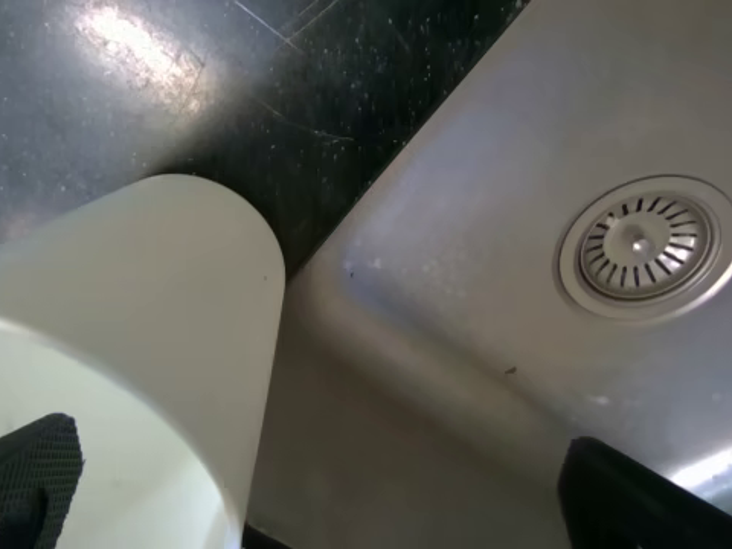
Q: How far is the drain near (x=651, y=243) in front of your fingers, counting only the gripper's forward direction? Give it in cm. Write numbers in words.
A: Twenty-two centimetres
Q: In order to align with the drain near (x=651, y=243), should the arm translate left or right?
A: Right
